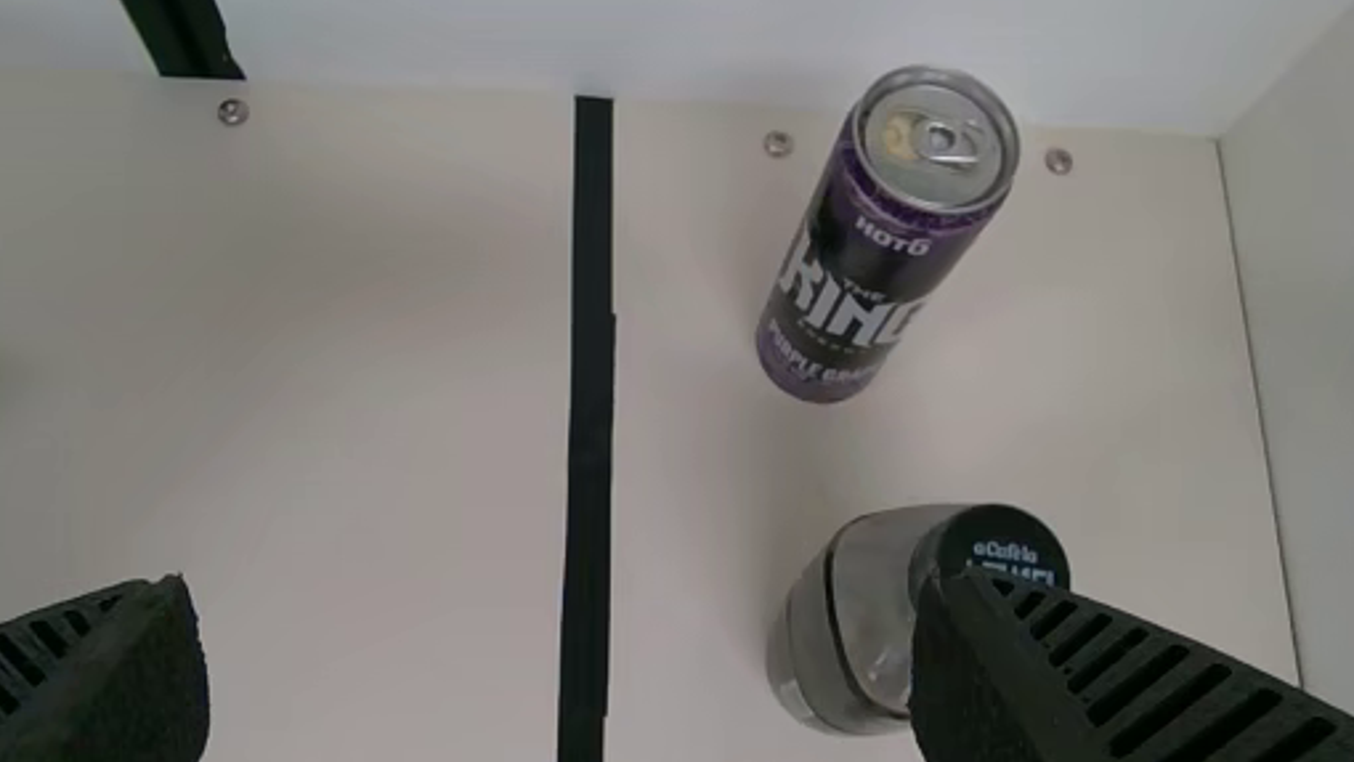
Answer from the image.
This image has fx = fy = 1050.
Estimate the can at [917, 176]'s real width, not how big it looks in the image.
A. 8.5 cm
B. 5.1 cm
B
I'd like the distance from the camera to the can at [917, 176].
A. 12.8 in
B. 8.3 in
A
